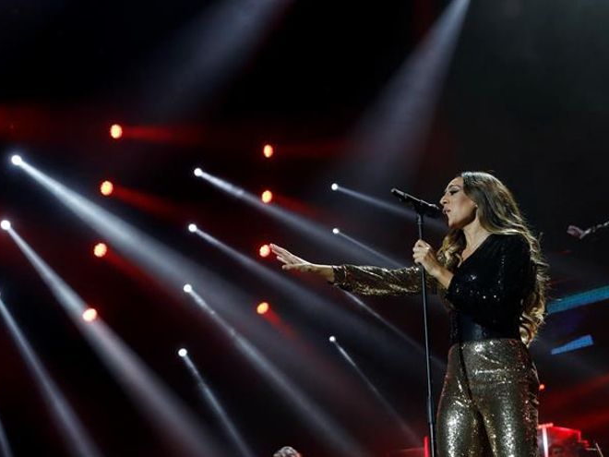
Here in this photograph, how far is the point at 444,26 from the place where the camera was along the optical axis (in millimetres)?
9829

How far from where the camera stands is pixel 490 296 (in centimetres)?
286

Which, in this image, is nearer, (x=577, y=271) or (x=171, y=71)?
(x=171, y=71)

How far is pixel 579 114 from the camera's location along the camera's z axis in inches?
395

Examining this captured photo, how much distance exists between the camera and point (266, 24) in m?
9.09

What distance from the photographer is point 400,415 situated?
11895 mm

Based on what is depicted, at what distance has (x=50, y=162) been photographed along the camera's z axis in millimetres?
8379

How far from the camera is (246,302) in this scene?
1073 centimetres

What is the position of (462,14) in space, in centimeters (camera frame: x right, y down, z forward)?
(187, -253, 965)

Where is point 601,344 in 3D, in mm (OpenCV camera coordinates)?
(3773, 1479, 10412)

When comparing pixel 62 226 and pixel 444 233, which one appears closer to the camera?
pixel 62 226

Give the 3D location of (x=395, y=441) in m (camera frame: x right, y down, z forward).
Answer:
(1.32, 3.11, 11.89)

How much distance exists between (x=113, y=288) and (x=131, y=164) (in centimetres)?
157

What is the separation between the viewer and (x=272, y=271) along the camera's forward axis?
10667 millimetres

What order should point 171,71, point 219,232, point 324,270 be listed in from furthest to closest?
point 219,232
point 171,71
point 324,270

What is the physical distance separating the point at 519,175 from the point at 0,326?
6.69 metres

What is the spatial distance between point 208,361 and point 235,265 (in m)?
1.50

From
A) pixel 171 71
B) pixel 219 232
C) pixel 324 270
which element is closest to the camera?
pixel 324 270

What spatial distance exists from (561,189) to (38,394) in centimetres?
689

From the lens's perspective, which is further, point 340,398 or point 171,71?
point 340,398

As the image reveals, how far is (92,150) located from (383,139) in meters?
3.85

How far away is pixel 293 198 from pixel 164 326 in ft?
7.59

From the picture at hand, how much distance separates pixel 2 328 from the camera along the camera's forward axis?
8.97 m
